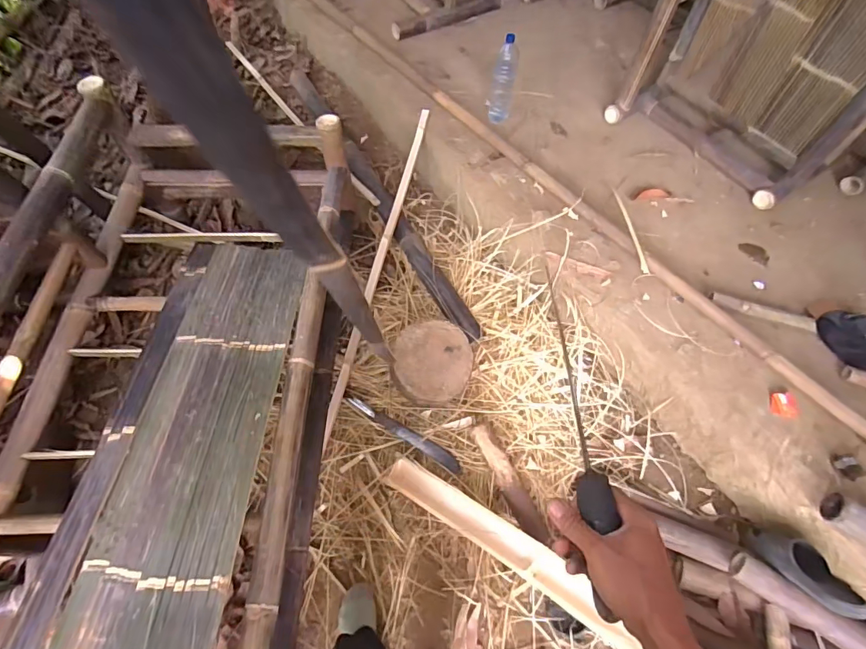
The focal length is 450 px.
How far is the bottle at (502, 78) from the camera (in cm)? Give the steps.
Opposite edges: (513, 33), (494, 123)
Actual span ≈ 35.4 cm
Span in pixels = √((513 − 494)² + (123 − 33)²) = 92 px
Depth = focal length × actual span ÷ span in pixels = 450 × 35.4 ÷ 92 = 173.2 cm
